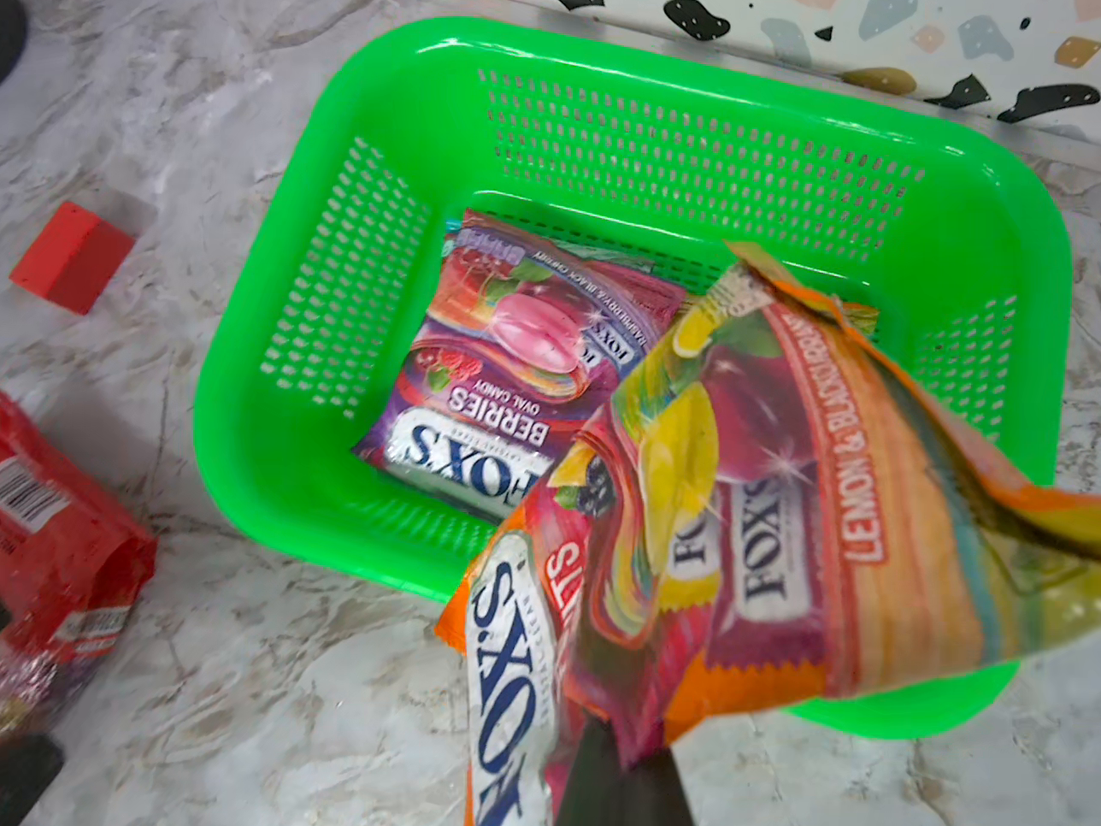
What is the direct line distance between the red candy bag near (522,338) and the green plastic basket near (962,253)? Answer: 23.7 cm
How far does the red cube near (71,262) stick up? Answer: 2.9 cm
